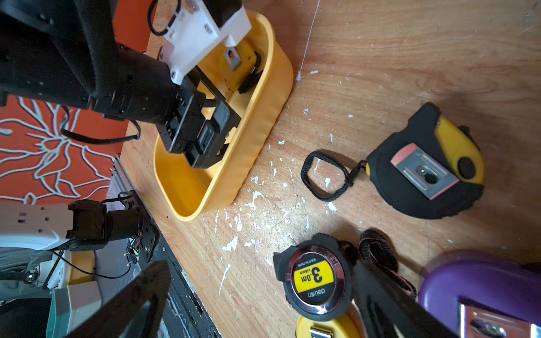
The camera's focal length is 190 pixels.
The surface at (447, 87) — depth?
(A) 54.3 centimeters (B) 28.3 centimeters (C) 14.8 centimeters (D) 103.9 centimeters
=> C
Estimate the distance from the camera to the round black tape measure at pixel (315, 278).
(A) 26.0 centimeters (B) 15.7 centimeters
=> B
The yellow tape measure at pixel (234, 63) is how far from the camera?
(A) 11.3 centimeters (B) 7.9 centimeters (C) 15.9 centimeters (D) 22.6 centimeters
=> D
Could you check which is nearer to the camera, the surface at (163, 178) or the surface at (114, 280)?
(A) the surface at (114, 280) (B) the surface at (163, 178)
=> B
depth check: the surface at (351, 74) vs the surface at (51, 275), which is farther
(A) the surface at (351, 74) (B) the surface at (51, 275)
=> B
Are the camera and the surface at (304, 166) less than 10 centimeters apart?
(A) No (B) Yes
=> A
